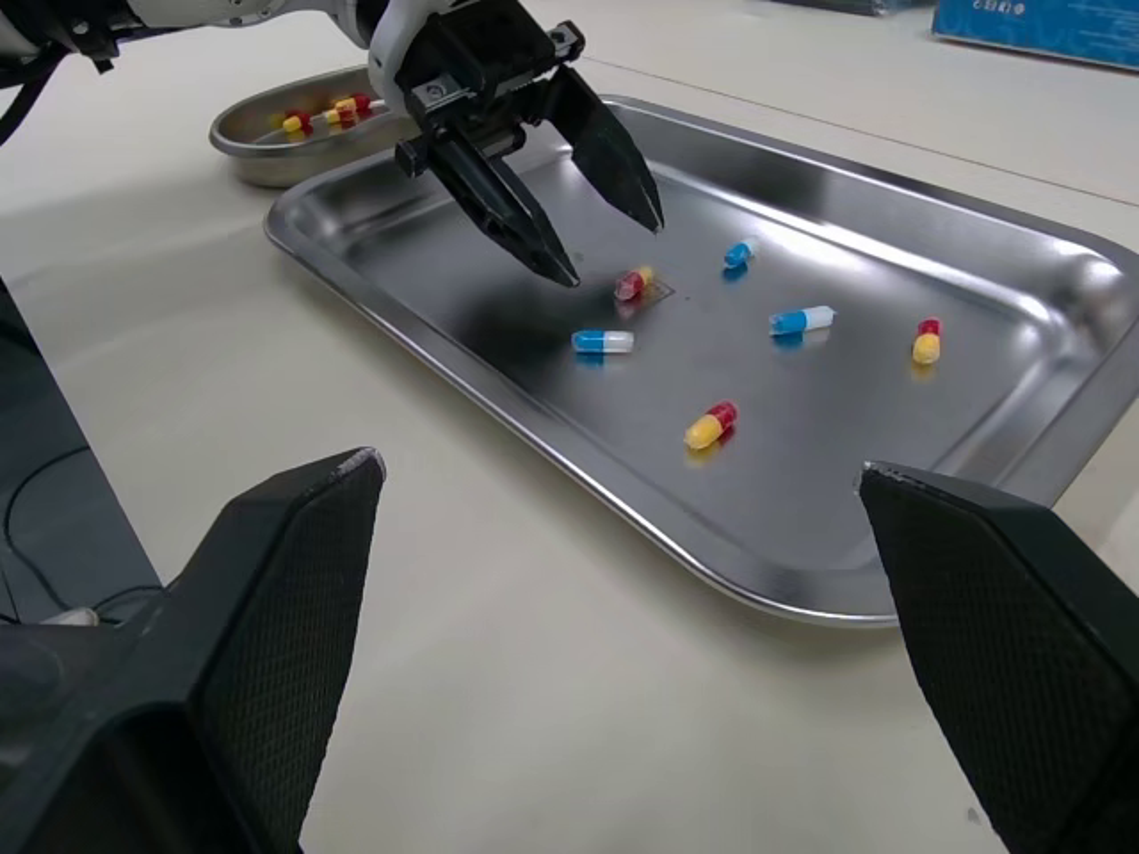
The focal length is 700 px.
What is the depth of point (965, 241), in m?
0.270
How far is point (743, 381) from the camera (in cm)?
24.2
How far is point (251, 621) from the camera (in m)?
0.061
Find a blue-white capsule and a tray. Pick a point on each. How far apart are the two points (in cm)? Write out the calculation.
Blue-white capsule: at (591, 338), depth ≈ 25.3 cm
Tray: at (1034, 298), depth ≈ 25.8 cm
Gap in the image plane ≈ 16.8 cm
Depth gap = 25.8 - 25.3 = 0.5 cm
Distance = sqrt(gap in the image plane^2 + depth gap^2) = sqrt(16.8^2 + 0.5^2) = 16.8 cm
